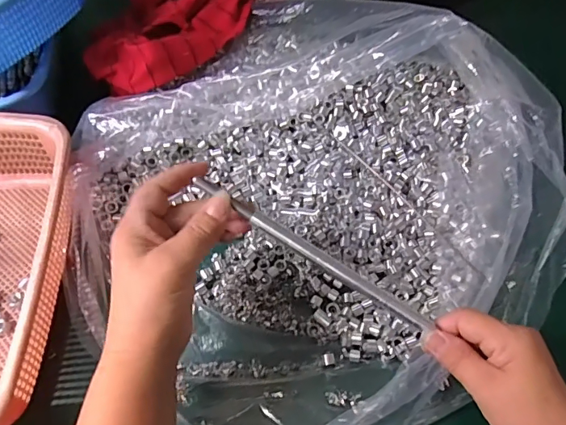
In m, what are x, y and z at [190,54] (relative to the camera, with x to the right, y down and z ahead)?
(-0.097, -0.167, 0.483)

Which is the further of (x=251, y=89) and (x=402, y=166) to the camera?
(x=251, y=89)

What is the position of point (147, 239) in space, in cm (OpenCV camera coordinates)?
(-9.0, 1.8, 30.6)

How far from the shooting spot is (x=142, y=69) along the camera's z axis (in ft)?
1.545

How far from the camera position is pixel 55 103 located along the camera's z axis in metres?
0.563

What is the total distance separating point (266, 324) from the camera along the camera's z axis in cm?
40.1

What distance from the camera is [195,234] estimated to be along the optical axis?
303mm

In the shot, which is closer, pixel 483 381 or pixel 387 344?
pixel 483 381

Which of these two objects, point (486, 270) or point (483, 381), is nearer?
point (483, 381)

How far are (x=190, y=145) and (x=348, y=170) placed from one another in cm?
16.9

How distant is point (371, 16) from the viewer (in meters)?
0.424

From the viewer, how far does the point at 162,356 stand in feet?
0.960

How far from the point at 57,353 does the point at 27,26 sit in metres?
0.307

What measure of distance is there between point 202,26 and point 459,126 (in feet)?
0.996

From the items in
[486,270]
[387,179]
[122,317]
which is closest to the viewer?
[122,317]

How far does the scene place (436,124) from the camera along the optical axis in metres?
0.462

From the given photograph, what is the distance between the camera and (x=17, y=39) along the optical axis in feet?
1.474

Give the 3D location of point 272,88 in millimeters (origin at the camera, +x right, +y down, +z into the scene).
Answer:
(-11, -137, 500)

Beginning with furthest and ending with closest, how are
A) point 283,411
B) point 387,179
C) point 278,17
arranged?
point 278,17
point 387,179
point 283,411

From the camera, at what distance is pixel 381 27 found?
1.374ft

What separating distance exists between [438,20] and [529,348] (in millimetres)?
272

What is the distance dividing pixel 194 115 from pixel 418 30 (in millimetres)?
243

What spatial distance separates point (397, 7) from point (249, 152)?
0.203 metres
